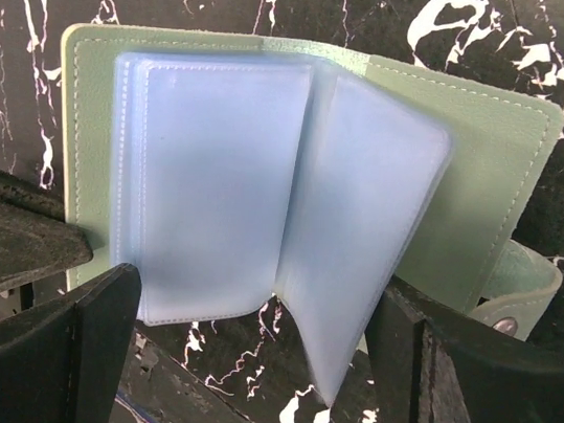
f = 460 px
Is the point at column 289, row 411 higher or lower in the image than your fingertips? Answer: In the image, the point at column 289, row 411 appears lower than the fingertips.
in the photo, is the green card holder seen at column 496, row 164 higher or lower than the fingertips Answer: The green card holder seen at column 496, row 164 is higher in the photo.
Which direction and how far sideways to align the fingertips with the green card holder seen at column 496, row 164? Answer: I'd say 6.1 centimetres right.
